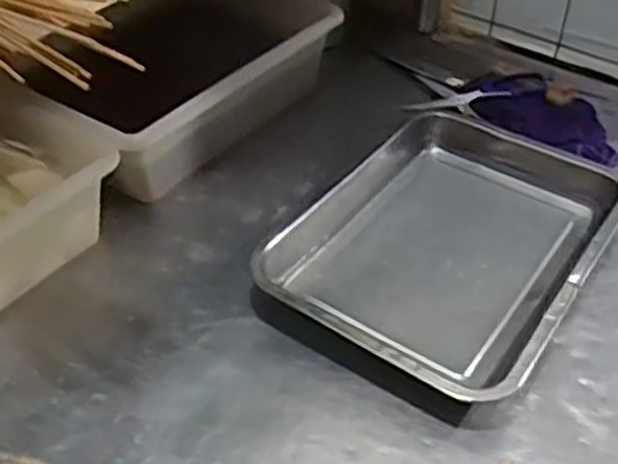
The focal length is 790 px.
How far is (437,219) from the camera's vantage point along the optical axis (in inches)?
31.85

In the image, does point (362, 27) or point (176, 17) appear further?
point (362, 27)

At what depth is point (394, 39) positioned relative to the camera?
114.6 cm

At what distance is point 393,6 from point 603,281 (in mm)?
558

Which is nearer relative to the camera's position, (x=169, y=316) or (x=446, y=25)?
(x=169, y=316)

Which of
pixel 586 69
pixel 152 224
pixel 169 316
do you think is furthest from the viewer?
pixel 586 69

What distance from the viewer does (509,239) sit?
793mm

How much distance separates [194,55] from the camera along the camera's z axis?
102.8cm

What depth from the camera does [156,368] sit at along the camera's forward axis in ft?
2.195

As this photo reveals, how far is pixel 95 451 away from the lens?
0.614 meters

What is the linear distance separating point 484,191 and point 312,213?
203 mm

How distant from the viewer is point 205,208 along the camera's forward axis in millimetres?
825

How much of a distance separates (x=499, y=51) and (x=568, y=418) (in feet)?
2.089

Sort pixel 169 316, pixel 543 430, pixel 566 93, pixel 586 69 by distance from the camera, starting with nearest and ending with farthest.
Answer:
pixel 543 430
pixel 169 316
pixel 566 93
pixel 586 69

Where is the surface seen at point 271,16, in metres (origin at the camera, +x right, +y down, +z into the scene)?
(-0.047, -0.275, 1.011)

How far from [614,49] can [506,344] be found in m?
0.534

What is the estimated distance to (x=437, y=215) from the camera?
81.6 cm

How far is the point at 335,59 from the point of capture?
41.22 inches

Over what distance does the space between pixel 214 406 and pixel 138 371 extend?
0.077 m

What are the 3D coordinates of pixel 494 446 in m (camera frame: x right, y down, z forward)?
(0.144, 0.167, 0.608)

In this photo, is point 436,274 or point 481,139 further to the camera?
point 481,139

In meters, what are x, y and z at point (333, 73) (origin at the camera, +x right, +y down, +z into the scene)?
(0.032, -0.204, 1.018)

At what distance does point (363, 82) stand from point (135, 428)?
0.558m
